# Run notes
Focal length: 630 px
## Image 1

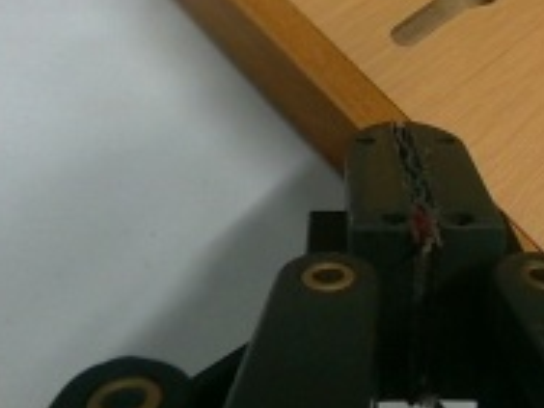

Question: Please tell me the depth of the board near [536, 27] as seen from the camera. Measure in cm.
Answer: 12.5

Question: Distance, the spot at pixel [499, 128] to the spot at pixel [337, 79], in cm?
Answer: 3.3

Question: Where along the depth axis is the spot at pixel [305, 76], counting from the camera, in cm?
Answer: 11.8

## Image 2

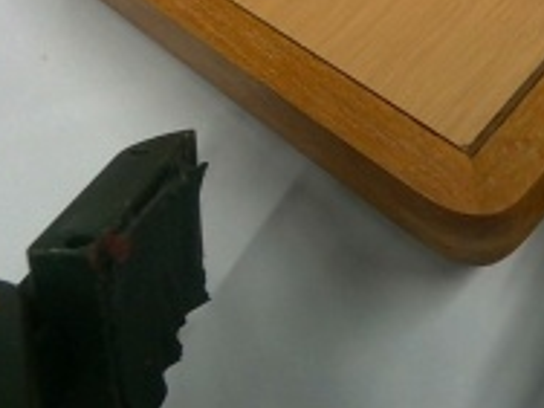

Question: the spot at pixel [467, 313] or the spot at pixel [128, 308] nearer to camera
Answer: spot at pixel [128, 308]

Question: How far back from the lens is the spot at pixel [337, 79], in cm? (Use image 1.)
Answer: 11.7

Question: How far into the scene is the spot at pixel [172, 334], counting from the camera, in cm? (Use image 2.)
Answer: 8.6

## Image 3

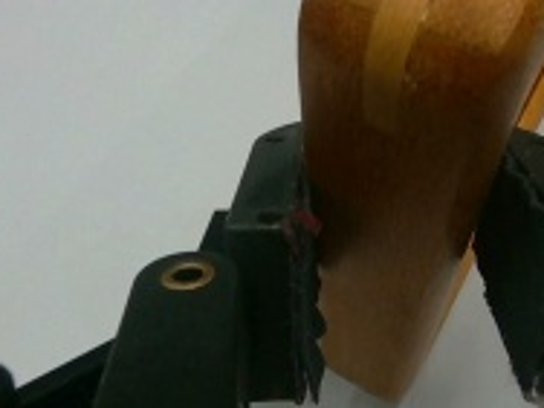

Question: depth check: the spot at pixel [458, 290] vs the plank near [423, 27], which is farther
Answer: spot at pixel [458, 290]

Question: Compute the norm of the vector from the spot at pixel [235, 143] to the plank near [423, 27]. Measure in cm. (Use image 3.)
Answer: 17.0

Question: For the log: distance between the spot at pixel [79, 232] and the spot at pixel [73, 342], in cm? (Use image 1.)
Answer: 2.0

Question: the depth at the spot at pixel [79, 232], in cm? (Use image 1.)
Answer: 12.1

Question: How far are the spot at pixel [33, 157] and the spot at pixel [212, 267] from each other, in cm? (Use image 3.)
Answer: 21.2

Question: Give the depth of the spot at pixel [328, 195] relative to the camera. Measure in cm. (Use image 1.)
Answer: 12.6

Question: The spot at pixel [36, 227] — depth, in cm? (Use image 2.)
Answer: 12.7

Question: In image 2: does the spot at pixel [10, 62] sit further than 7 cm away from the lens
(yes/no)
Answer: Yes.

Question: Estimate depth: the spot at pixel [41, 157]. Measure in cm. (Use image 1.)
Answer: 12.6

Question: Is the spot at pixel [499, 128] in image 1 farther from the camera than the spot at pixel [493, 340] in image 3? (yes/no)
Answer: No.

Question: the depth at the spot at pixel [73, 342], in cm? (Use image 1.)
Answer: 11.4

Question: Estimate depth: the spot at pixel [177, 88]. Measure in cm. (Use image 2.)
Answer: 13.2

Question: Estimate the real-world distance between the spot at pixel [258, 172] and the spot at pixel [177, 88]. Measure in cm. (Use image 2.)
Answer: 2.7

